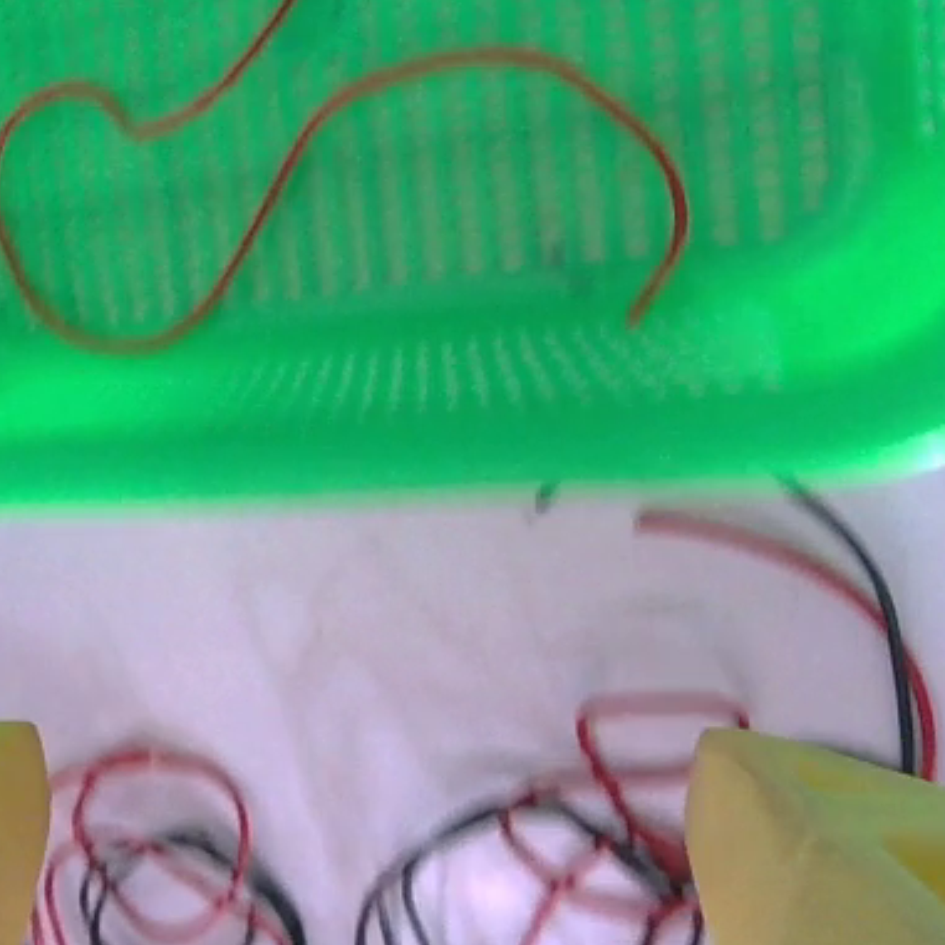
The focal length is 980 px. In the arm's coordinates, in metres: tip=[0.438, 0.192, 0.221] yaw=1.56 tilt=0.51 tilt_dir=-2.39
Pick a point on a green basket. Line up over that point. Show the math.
Green basket: pixel (884, 33)
Where the gripper would land: (617, 472)
Gap right in the picture ≈ 0.062 m
Gap up in the picture ≈ 0.114 m
Picture right, in the arm's axes = (cos(yaw), sin(yaw)) = (cos(1.56), sin(1.56)) = (0.011, 1.000)
Picture up, in the arm's axes = (-sin(yaw), cos(yaw)) = (-1.000, 0.011)
Move = gap right * picture right + gap up * picture up = 0.062 * (0.011, 1.000) + 0.114 * (-1.000, 0.011) = (-0.113, 0.063) m
Goal = tip + move = (0.438, 0.192) + (-0.113, 0.063) = (0.325, 0.255) m
Length of the move = sqrt((-0.113)^2 + 0.063^2) = 0.129 m
Lined up before moving (within 0.02 m)? 0.129 >= 0.02, so no
